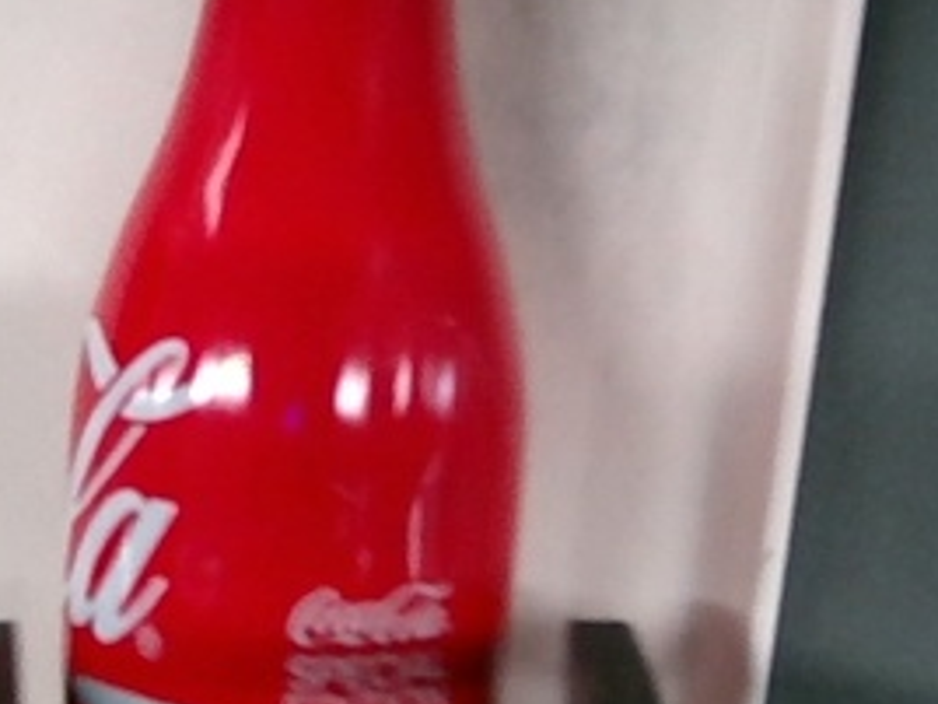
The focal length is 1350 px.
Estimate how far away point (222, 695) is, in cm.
14.2
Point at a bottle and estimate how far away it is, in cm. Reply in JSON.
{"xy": [299, 380], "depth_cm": 14.3}
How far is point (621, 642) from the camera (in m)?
0.14
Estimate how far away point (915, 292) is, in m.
0.18
